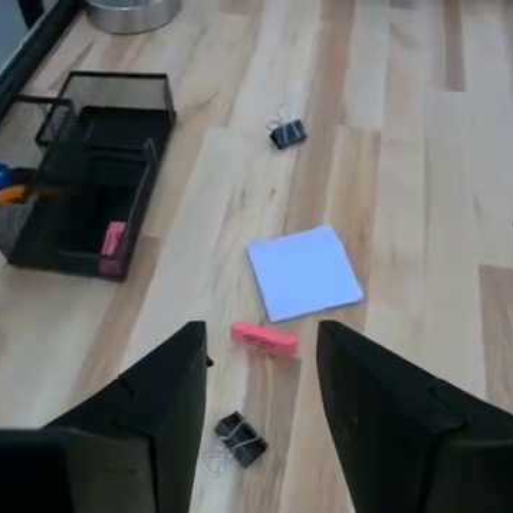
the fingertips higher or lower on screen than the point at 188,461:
higher
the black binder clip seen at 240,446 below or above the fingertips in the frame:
below
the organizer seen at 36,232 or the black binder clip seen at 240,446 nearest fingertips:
the black binder clip
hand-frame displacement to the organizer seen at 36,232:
left: 16.2 cm, down: 5.0 cm, forward: 26.6 cm
